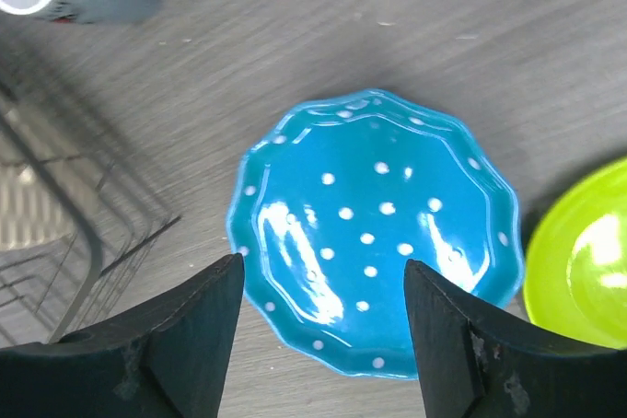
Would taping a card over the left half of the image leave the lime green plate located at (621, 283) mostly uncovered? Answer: yes
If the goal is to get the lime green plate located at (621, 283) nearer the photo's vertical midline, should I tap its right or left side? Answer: right
